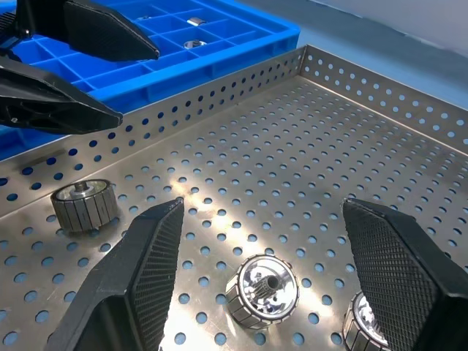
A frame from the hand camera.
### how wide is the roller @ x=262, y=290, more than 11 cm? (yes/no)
no

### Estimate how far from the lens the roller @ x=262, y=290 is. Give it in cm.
16.1 cm

